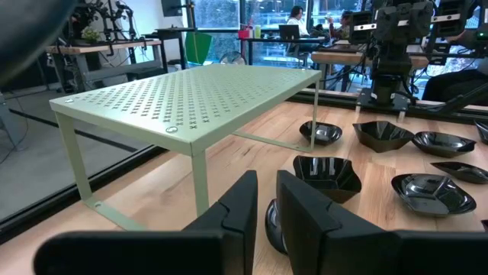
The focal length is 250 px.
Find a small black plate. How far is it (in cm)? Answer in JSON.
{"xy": [432, 195], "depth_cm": 32.4}
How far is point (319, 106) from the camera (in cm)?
73.6
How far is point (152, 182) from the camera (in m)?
0.40
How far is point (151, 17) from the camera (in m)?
4.14
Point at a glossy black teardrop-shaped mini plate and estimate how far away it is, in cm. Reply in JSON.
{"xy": [441, 144], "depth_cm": 46.1}
